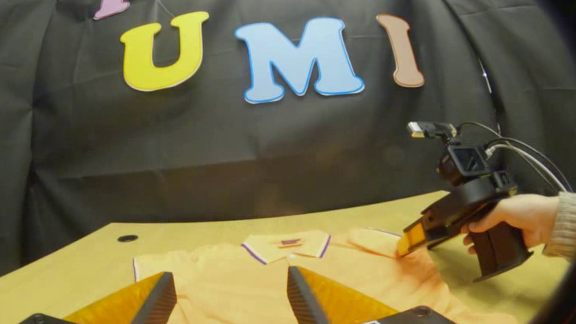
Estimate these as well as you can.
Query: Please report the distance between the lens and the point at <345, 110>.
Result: 29.7in.
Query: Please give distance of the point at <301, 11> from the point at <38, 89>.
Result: 47.7in.
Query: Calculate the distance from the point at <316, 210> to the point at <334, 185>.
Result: 4.1in.
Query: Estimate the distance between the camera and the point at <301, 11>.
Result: 29.5in.
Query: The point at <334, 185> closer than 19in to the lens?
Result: No.
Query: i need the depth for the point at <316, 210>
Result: 30.2in.
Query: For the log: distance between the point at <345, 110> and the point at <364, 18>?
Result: 18.1in.
